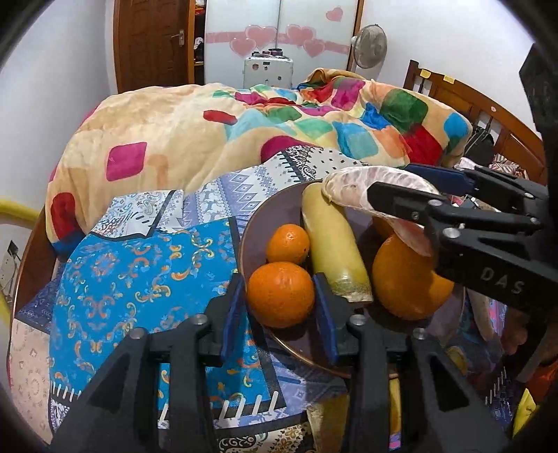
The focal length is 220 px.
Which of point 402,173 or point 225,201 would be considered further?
point 225,201

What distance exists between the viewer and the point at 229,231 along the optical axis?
0.615 feet

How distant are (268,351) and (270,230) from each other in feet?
0.31

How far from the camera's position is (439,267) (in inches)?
2.57

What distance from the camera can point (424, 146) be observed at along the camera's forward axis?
0.47 m

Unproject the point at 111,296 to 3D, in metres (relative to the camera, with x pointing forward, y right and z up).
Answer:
(0.128, -0.137, -0.059)

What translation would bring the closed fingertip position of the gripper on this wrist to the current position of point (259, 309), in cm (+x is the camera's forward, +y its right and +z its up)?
(-3.4, -1.0, -0.6)

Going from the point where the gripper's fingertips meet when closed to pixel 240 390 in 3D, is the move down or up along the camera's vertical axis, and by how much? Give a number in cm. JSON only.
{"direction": "down", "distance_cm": 6.6}

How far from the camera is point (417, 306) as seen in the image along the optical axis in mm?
105

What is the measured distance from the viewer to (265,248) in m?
0.16

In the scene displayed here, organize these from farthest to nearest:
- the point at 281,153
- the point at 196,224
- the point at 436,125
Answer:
the point at 436,125 > the point at 281,153 > the point at 196,224

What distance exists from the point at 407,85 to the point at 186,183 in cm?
171.1

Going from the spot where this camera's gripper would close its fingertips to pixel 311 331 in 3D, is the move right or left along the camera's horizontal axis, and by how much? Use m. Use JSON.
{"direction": "right", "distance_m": 0.020}

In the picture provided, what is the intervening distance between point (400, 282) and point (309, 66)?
211.6 centimetres

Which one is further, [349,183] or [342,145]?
[342,145]

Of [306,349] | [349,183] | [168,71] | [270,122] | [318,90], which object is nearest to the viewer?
[306,349]

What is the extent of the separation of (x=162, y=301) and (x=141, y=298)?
1.9cm

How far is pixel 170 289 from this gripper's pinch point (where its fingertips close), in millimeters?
85

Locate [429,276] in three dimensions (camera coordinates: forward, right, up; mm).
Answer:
(102, 89, -31)

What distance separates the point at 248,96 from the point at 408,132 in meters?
0.59

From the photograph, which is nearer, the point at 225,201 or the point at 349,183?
the point at 349,183

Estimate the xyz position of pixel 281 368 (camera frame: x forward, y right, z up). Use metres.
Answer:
(0.112, 0.001, -0.090)

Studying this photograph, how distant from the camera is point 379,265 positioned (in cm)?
12.8

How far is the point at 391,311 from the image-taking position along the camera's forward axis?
0.393 ft

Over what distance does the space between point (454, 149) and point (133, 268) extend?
0.77 metres

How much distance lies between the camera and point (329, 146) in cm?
42.6

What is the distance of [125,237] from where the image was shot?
224mm
